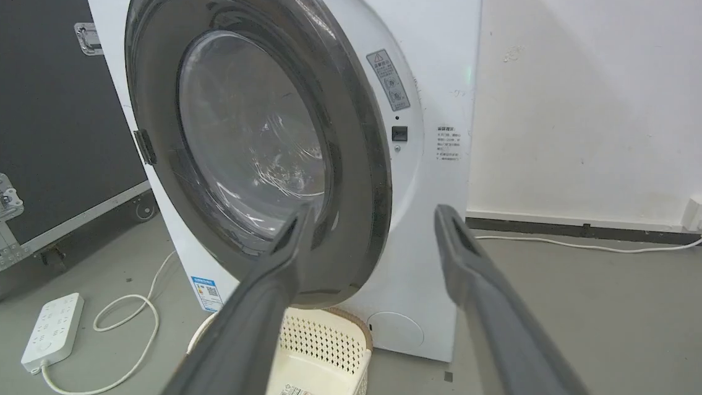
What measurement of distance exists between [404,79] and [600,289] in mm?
764

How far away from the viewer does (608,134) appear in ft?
2.53

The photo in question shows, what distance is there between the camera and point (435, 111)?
0.38 metres

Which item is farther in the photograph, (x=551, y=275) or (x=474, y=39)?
(x=551, y=275)

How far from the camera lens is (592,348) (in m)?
0.59

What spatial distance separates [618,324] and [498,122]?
57.8 centimetres

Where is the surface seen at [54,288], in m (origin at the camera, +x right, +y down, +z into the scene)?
(-0.961, 0.294, 0.984)

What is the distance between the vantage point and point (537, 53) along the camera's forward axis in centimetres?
75.2

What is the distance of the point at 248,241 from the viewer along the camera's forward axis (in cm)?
53.4

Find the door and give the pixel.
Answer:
(355, 162)

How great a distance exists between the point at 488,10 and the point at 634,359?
2.814ft

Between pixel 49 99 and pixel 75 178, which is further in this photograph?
pixel 75 178

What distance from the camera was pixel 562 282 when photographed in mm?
765

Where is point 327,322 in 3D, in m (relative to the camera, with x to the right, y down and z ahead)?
(-0.045, 0.246, 0.596)

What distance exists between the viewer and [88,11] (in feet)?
3.24

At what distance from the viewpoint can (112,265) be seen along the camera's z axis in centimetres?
106.4

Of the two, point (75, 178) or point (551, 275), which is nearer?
point (551, 275)

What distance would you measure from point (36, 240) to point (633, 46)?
1746mm
